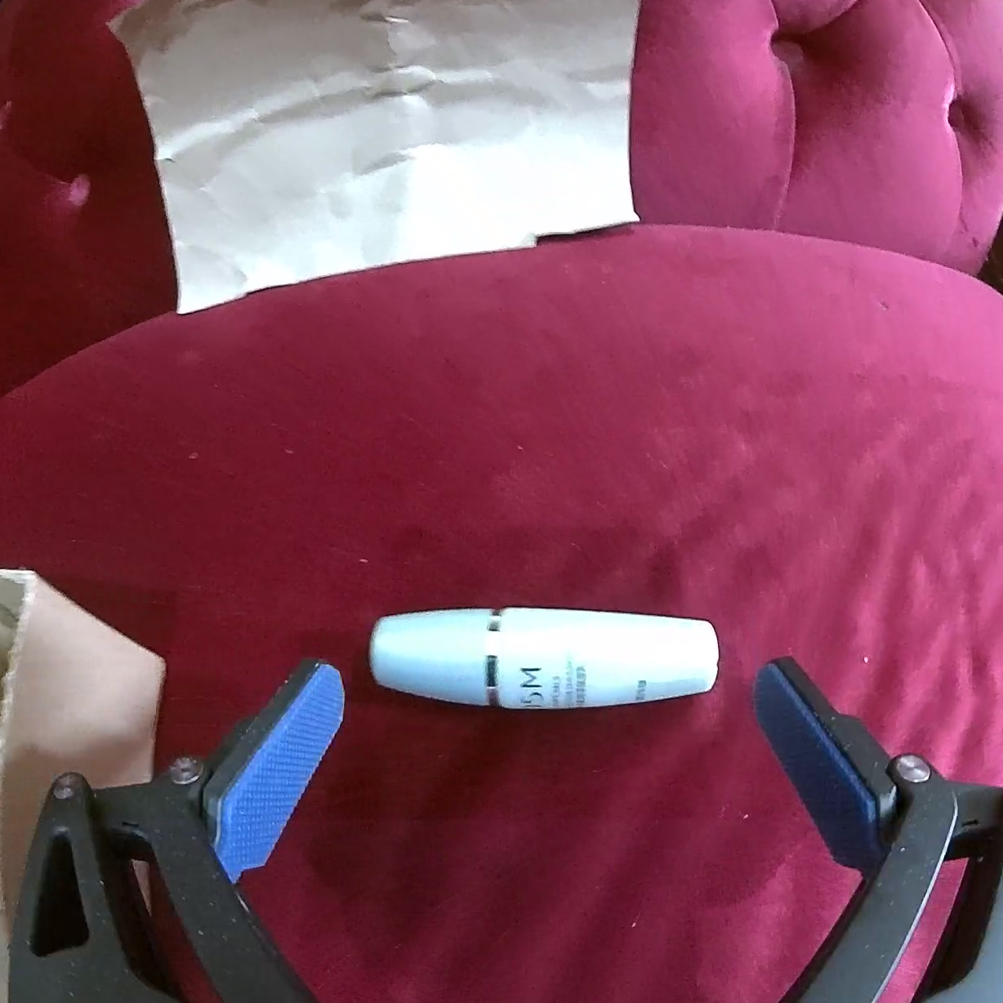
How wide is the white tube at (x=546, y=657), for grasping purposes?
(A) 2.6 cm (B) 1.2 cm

A

